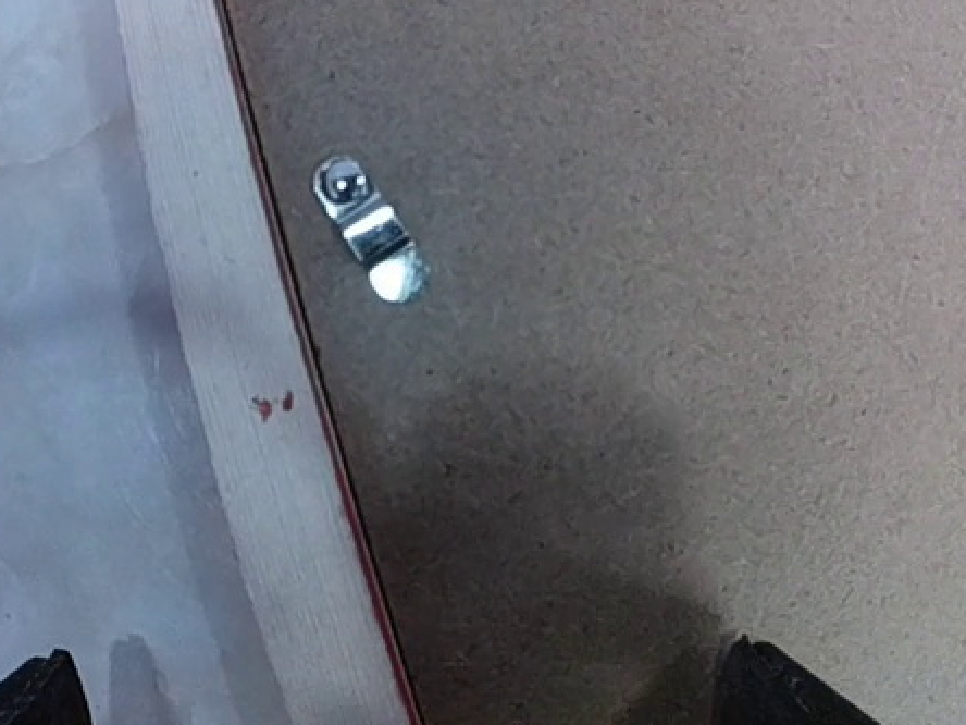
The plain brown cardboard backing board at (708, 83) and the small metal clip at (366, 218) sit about 6 centimeters from each other.
